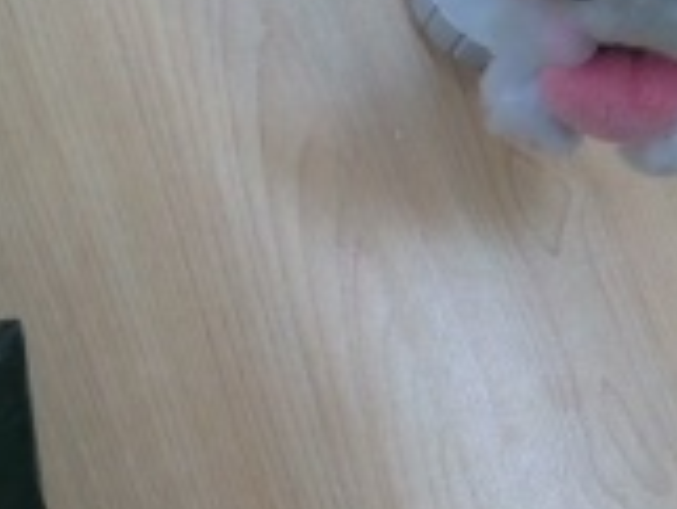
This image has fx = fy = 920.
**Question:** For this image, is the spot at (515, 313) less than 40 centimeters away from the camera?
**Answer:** yep

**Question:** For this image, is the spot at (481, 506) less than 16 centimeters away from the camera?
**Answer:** nope

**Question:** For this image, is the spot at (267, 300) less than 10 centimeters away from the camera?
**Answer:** nope

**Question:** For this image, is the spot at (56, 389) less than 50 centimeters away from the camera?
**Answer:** yep

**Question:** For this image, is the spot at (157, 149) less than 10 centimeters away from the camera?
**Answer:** nope

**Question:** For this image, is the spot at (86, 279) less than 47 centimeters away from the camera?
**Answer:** yep

